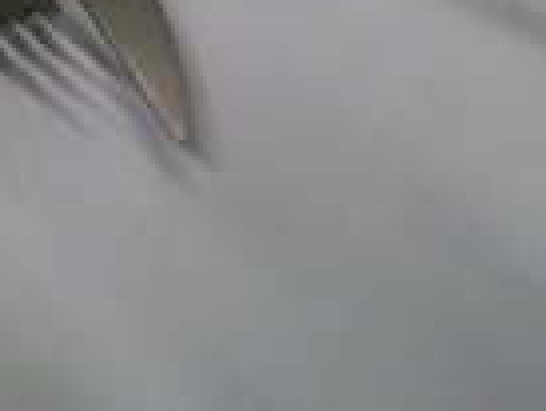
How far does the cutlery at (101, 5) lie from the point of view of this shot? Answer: Depth: 19.3 centimetres.
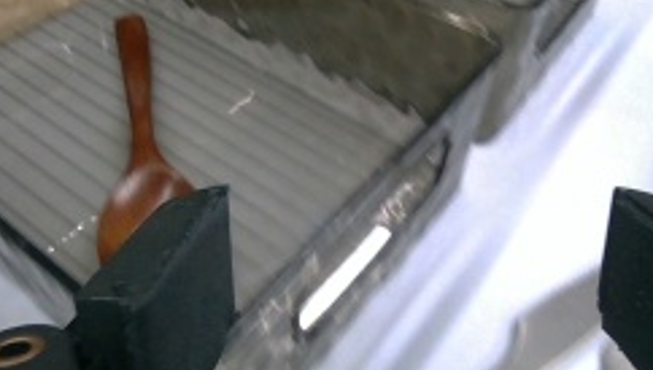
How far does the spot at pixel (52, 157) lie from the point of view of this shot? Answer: Depth: 26.9 centimetres.
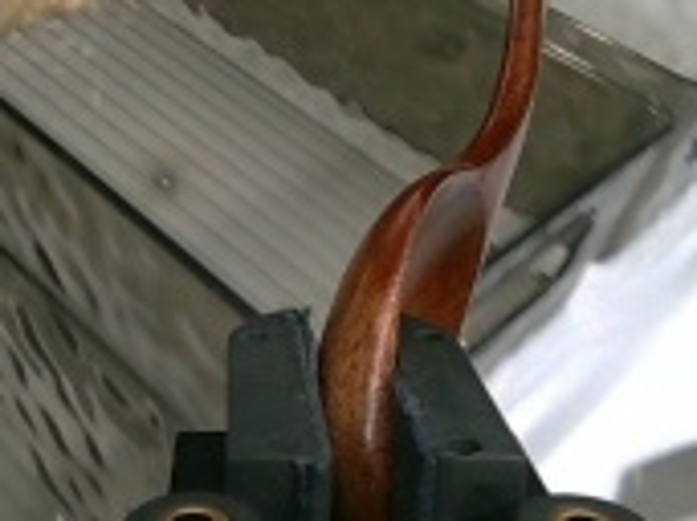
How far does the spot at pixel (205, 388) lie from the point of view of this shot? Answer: Depth: 20.2 centimetres.
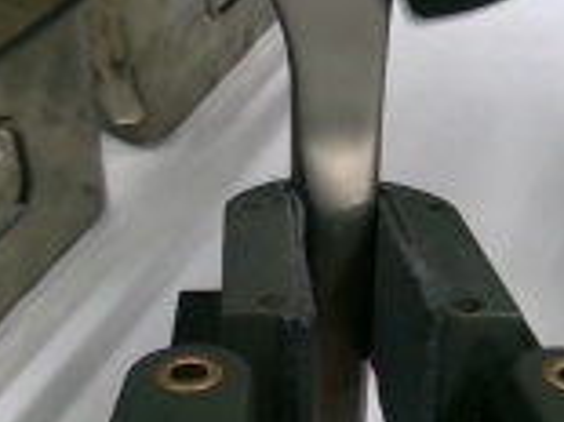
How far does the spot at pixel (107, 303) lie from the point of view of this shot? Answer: Depth: 21.7 centimetres.
